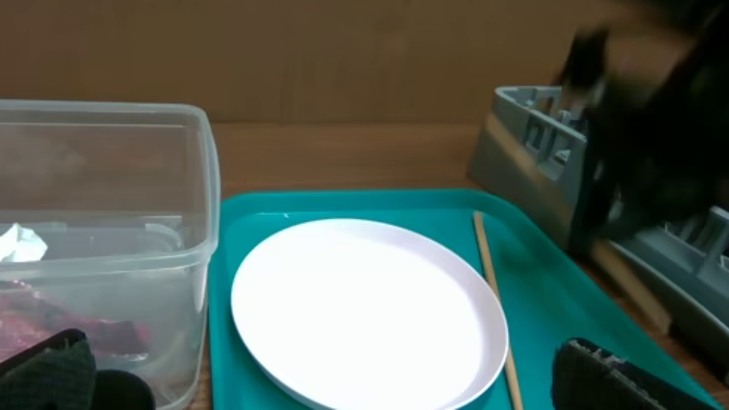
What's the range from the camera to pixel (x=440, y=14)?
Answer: From the lens, pixel (x=440, y=14) is about 616 mm away.
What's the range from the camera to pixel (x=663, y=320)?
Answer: From the lens, pixel (x=663, y=320) is about 400 mm away.
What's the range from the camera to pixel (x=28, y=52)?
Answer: From the lens, pixel (x=28, y=52) is about 478 mm away.
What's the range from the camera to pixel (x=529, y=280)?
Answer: From the lens, pixel (x=529, y=280) is about 418 mm away.
